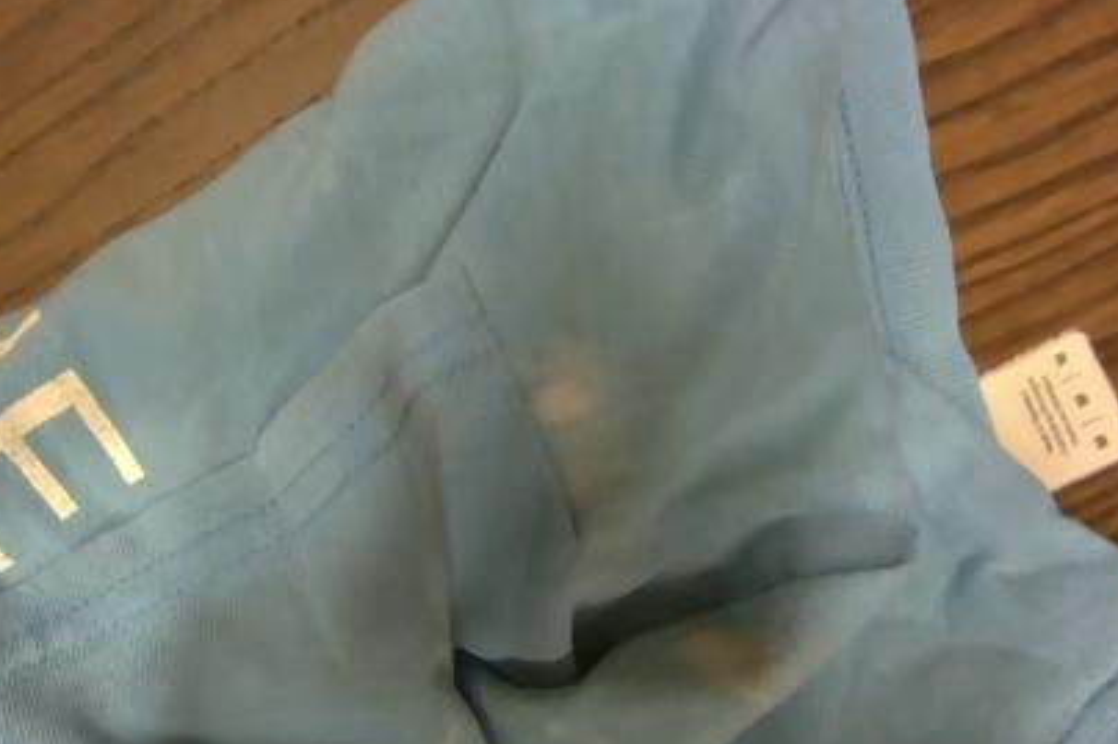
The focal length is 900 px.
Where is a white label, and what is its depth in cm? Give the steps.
Position in the image: (1061, 421)
Endpoints: (1025, 352), (1087, 476)
Span in pixels = sqrt((1087 - 1025)^2 + (476 - 352)^2) = 139 px
Physical span ≈ 2.7 cm
Depth = focal length * physical span / span in pixels = 900 * 2.7 / 139 = 17.5 cm
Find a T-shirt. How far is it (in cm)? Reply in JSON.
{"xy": [438, 543], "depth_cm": 15.6}
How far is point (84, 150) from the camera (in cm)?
17.1
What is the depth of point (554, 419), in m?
0.159
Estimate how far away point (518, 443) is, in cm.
15.8
